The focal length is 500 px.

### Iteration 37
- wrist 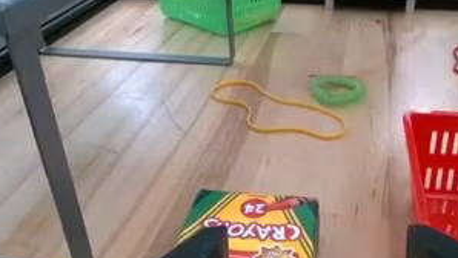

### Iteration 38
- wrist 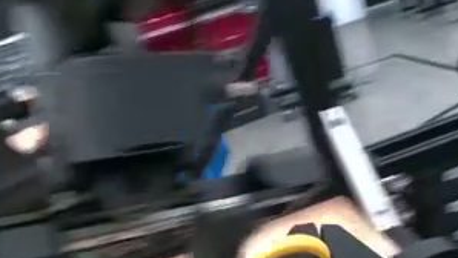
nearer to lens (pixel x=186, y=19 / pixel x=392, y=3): Pixel x=186, y=19.
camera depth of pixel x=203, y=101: 18.9 cm.
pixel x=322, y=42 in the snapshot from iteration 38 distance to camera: 54.5 cm.
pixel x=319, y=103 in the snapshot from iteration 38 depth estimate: 56.0 cm.
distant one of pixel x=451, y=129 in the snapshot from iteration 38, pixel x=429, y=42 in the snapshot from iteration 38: Pixel x=429, y=42 in the snapshot from iteration 38.
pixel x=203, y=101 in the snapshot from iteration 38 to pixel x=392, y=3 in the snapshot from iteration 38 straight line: 516.8 cm.
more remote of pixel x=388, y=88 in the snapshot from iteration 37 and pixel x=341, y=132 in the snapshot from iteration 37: Pixel x=388, y=88 in the snapshot from iteration 37.
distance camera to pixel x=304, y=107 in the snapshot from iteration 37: 44.1 cm.
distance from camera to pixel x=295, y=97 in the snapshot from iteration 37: 45.9 cm.
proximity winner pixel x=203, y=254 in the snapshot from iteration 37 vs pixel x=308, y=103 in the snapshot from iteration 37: Pixel x=203, y=254 in the snapshot from iteration 37.
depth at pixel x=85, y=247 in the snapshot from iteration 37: 26.6 cm.
